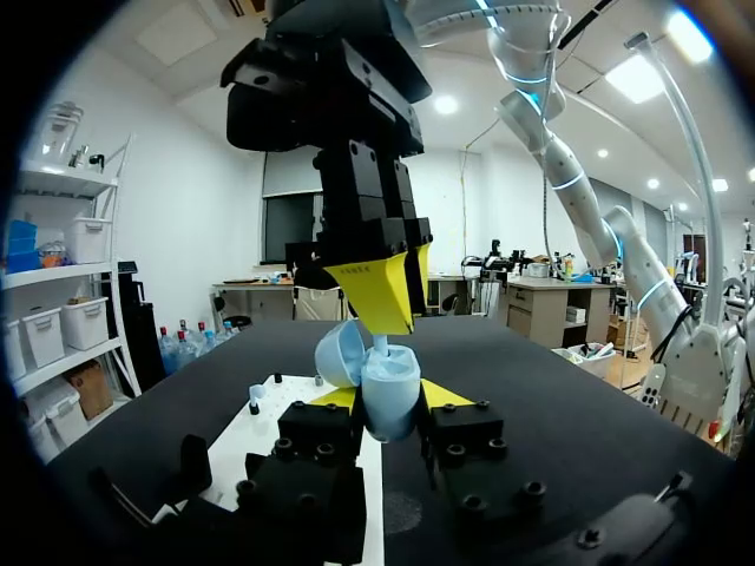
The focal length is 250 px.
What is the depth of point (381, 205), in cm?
8.8
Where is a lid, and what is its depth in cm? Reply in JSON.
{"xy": [339, 351], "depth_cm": 9.8}
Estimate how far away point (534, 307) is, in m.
1.556
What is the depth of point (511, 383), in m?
0.295
